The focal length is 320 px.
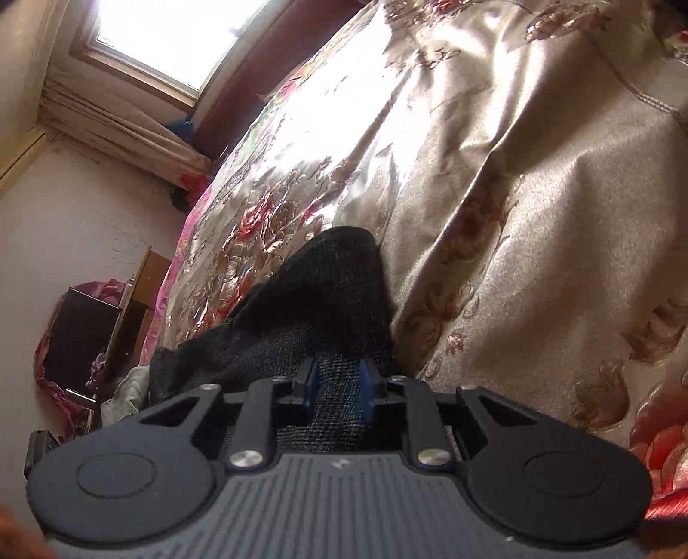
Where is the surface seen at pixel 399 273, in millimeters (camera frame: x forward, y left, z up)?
(177, -33, 9)

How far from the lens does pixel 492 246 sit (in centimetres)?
14.5

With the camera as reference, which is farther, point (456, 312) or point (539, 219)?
point (456, 312)

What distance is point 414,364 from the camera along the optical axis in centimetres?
15.6

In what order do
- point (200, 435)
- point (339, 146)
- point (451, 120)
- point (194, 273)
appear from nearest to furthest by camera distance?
point (200, 435) < point (451, 120) < point (339, 146) < point (194, 273)

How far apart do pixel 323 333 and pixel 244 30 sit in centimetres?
236.9

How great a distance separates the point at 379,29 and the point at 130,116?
2419mm

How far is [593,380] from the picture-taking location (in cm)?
8.6

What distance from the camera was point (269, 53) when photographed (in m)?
1.65

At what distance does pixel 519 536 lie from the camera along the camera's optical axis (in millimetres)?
33

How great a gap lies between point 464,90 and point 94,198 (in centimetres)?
273.1

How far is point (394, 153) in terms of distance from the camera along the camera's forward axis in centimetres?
25.1

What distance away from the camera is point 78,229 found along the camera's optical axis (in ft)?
5.72

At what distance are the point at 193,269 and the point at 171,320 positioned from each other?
0.441ft

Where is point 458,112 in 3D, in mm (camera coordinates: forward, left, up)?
(206, -90, 135)

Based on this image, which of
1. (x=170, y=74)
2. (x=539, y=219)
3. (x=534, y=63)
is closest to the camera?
(x=539, y=219)

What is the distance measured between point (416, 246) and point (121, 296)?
7.052ft

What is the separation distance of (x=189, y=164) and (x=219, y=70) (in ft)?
2.51

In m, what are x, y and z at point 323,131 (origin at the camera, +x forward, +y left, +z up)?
(0.443, 0.025, 0.240)

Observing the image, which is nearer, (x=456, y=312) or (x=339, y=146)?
(x=456, y=312)

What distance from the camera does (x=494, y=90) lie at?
0.18 meters

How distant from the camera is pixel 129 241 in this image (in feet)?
6.76

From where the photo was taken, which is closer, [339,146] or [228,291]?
[339,146]
